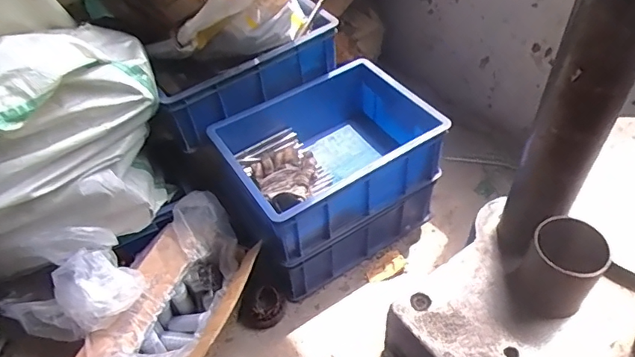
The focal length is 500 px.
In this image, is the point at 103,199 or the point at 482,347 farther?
the point at 103,199

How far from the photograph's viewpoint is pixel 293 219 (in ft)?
2.808

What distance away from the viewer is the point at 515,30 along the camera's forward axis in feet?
3.959

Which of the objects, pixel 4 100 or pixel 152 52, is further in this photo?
pixel 152 52

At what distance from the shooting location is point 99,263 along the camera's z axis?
895 mm

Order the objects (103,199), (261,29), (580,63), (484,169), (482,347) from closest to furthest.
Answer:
(580,63) < (482,347) < (103,199) < (261,29) < (484,169)

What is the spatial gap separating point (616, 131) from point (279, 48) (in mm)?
629

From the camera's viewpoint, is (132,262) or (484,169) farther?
(484,169)

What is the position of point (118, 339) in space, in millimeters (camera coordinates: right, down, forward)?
(-349, 282, 880)

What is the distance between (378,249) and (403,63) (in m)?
0.633

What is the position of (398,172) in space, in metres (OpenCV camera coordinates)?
(0.157, -0.012, 0.971)

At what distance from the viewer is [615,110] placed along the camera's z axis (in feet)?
1.405

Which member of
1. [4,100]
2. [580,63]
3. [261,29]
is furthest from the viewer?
[261,29]

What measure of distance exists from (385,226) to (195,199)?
0.404 meters

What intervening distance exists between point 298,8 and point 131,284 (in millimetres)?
661

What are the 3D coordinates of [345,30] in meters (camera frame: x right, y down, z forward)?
(0.075, -0.395, 1.344)

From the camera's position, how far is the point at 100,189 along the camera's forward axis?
35.29 inches

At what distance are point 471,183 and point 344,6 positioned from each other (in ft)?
1.807

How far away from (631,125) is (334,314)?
0.627 m

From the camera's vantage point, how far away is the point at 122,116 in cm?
87.0

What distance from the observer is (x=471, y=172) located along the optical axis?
124.2 cm

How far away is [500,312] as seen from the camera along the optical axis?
1.763 ft

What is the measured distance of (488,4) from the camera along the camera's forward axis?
1.189 m
